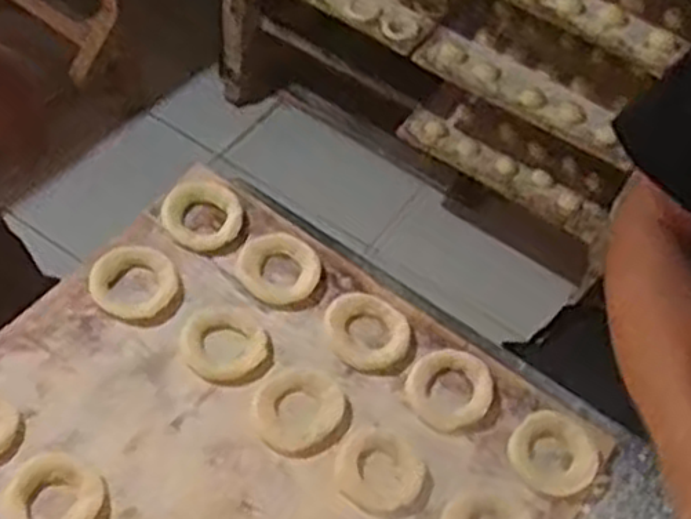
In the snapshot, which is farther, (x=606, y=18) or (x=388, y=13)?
(x=388, y=13)

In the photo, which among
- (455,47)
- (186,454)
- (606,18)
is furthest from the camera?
(455,47)

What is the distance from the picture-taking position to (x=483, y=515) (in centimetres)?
69.6

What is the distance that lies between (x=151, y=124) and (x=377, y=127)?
20.20 inches

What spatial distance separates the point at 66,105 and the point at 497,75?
0.956 m

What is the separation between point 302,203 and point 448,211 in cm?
33.0

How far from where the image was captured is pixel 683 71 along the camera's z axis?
585mm

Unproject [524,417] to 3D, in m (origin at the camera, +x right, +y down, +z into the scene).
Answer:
(0.138, 0.122, 0.740)

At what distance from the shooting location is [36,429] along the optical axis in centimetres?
69.0

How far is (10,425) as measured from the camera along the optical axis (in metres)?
0.689

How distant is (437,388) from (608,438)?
136 mm

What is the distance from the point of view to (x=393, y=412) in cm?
73.3

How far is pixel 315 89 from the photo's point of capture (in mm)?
2083

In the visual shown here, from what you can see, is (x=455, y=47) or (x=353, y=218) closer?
(x=455, y=47)

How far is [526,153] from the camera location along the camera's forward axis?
1.840 m

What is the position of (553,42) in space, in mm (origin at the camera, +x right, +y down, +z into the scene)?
(379, -395, 1748)

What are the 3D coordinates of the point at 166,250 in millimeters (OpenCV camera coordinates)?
(-149, -7, 789)

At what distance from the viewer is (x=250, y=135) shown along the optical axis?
84.93 inches

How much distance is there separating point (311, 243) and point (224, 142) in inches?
54.44

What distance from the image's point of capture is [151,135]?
213.9 cm

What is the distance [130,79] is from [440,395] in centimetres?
161.1

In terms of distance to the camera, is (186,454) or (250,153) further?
(250,153)

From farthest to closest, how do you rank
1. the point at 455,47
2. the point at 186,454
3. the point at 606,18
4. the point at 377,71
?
the point at 377,71 > the point at 455,47 > the point at 606,18 > the point at 186,454
